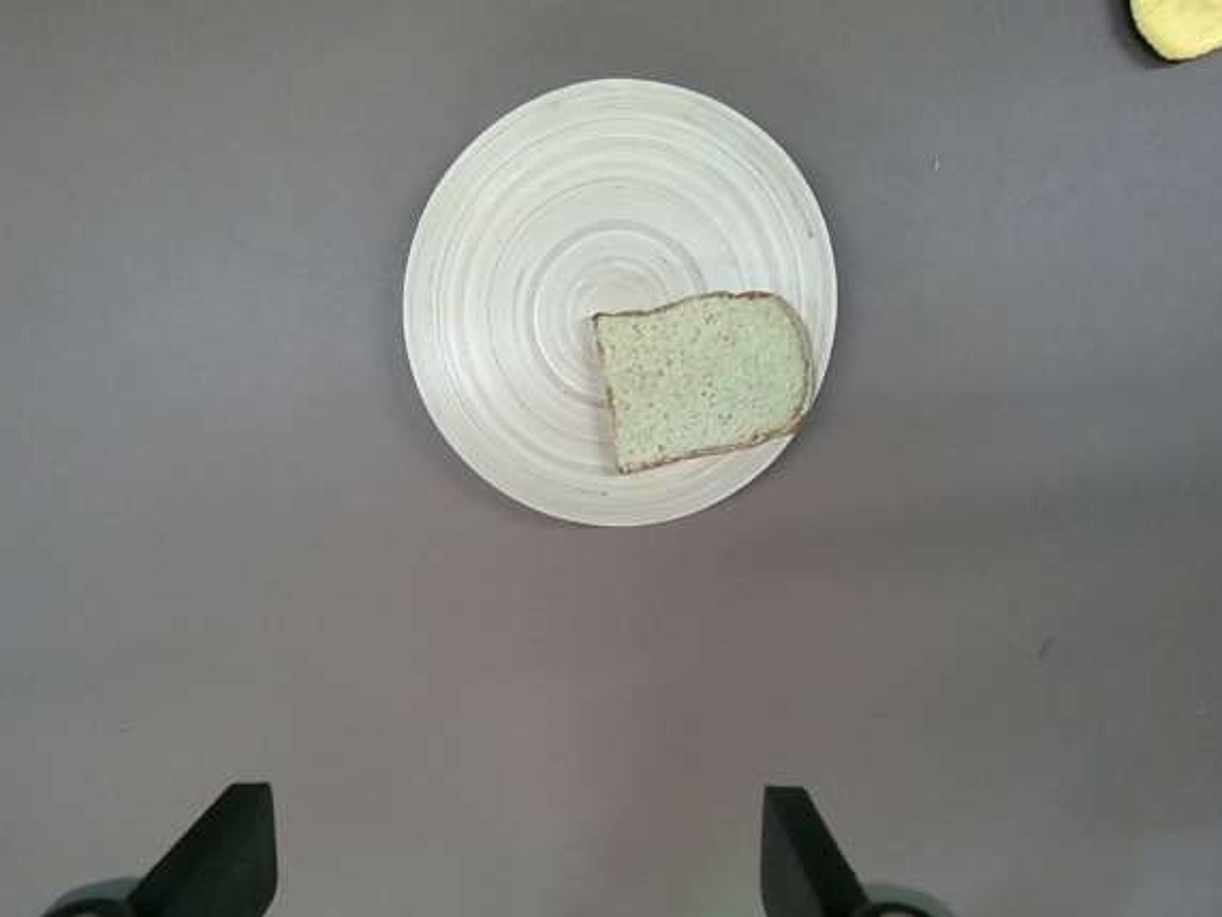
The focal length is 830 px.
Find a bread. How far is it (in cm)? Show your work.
Pixel: (703, 383)
Opposite edges: (607, 395), (815, 357)
Apparent size = √((815 − 607)² + (395 − 357)²) = 211 px
Physical size ≈ 14.5 cm
Depth = focal length × physical size ÷ apparent size = 830 × 14.5 ÷ 211 = 57.0 cm
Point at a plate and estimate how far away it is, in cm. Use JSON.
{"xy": [522, 278], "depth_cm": 59.8}
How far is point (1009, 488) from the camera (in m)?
0.63
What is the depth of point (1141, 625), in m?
0.64
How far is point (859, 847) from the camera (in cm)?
69.5
